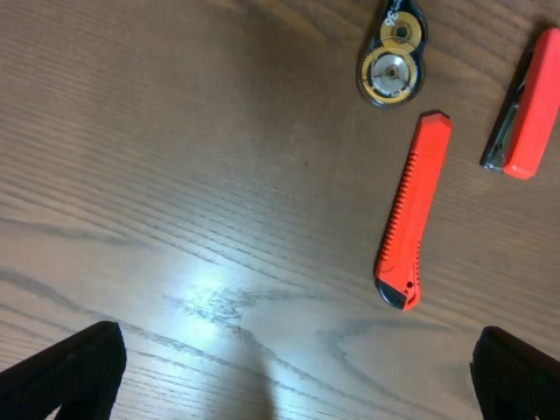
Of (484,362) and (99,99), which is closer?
(484,362)

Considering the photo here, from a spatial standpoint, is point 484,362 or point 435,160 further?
point 435,160

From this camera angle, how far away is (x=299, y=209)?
0.939 ft

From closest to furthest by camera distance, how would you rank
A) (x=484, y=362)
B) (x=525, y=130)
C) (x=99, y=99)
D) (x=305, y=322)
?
(x=484, y=362)
(x=525, y=130)
(x=99, y=99)
(x=305, y=322)

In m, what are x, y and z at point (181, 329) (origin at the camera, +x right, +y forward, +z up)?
(-0.077, 0.299, -0.094)

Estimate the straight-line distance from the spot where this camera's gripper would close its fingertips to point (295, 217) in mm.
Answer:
194

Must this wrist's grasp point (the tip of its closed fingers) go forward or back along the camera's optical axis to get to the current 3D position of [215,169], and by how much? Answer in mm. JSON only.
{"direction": "forward", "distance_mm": 186}

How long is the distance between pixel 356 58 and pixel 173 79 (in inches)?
5.19

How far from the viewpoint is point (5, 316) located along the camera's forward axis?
0.969 feet

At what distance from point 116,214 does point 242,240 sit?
95 millimetres

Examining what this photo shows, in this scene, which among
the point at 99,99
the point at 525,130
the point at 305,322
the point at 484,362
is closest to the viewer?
the point at 484,362

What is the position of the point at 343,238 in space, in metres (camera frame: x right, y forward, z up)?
(0.049, 0.290, -0.022)

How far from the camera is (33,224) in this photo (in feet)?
0.94

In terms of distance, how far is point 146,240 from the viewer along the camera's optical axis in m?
0.29

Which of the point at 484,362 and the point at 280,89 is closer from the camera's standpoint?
the point at 484,362

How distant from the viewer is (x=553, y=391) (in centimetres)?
6.5

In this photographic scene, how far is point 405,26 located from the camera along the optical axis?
0.842ft

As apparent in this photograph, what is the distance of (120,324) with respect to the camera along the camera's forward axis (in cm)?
29.8

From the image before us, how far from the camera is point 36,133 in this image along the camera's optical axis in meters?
0.28

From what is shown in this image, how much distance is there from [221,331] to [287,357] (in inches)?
2.26

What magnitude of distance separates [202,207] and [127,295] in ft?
0.30

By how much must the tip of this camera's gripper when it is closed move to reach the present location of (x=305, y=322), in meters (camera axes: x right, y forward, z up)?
(0.017, 0.205, -0.055)

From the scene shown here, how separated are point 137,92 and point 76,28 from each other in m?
0.06

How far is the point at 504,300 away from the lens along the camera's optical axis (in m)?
0.30

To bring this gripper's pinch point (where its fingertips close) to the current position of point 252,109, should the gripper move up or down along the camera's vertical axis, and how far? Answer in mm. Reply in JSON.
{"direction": "up", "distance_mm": 107}

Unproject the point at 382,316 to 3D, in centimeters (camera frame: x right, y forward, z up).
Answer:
(8.2, 30.0, -8.6)

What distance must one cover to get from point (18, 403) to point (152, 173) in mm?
231
